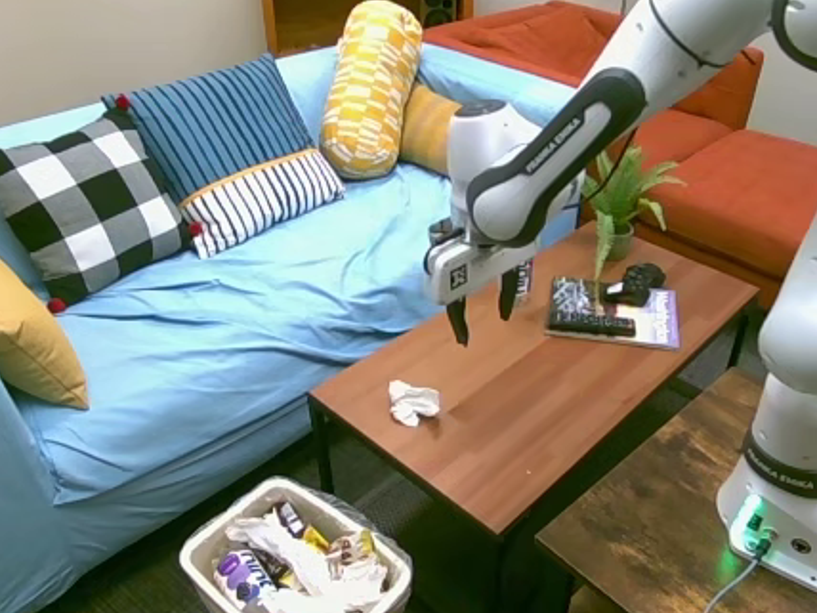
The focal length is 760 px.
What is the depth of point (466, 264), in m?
1.033
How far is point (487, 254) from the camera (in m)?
1.056
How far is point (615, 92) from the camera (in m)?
0.754
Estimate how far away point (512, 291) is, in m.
1.138
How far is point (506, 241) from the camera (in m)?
0.875
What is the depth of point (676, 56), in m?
0.739
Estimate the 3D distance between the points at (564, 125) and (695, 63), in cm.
13.9
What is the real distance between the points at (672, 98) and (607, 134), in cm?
7.5
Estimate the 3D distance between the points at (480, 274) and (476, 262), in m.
0.020
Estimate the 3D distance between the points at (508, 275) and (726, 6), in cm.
51.0
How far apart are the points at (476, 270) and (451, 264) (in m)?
0.054
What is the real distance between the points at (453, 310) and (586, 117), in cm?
38.9
